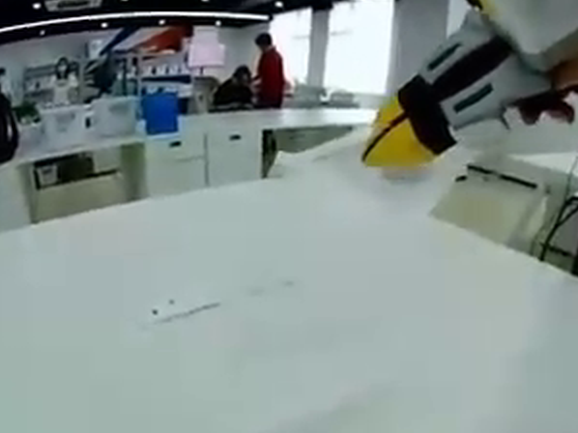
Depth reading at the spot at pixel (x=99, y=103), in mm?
2471
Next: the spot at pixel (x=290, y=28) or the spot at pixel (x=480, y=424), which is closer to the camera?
spot at pixel (x=480, y=424)
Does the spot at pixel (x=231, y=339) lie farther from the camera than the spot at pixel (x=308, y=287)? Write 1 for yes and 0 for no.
0
